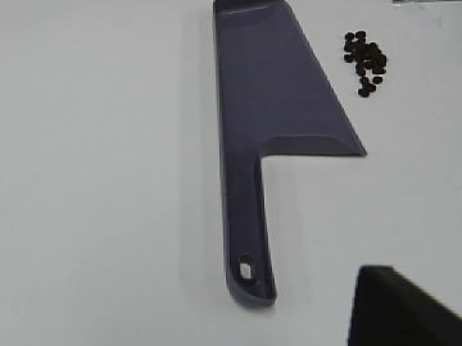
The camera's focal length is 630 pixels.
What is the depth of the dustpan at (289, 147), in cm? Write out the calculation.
Actual size ~ 10.8 cm
Endpoints: (219, 150), (361, 144)
Size in the image = sqrt((361 - 219)**2 + (150 - 144)**2) = 142 px
Depth = focal length * actual size / size in the image = 630 * 10.8 / 142 = 47.9 cm
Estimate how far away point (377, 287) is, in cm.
10.8
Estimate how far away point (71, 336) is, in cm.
37.7
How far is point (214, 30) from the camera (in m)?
0.560
